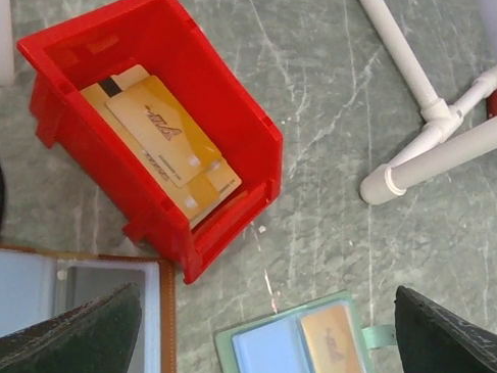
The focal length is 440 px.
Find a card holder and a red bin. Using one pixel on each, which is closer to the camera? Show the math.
Card holder: at (298, 372), depth ≈ 38.8 cm
Red bin: at (142, 31), depth ≈ 32.9 cm
Comparison: 32.9 < 38.8
Answer: red bin
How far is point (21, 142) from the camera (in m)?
0.309
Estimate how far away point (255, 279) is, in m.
0.395
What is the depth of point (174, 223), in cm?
27.9
